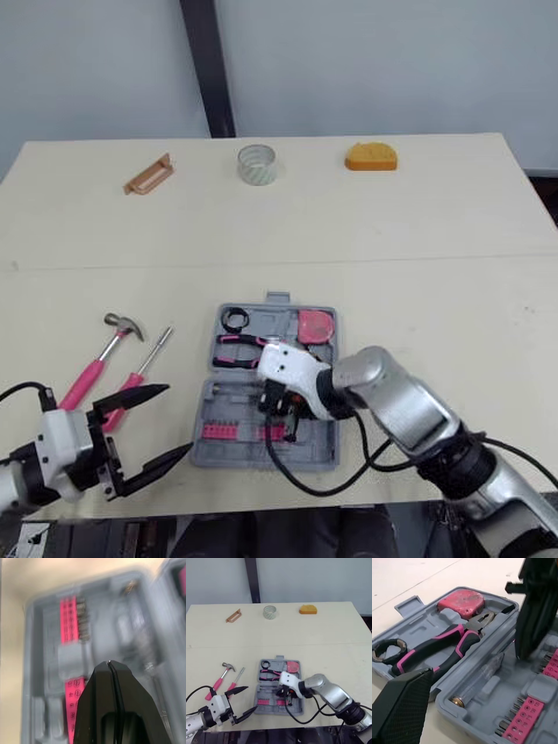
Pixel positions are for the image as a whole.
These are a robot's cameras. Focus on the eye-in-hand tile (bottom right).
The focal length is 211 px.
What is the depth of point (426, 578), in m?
0.43
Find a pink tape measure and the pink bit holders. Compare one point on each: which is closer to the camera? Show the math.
Pink tape measure: at (460, 602), depth ≈ 31.5 cm
Pink bit holders: at (527, 718), depth ≈ 16.9 cm
Depths: 16.9 < 31.5
Answer: pink bit holders
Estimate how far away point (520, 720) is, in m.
0.17
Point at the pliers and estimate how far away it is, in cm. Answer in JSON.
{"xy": [437, 642], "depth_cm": 24.8}
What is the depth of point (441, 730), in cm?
17.8
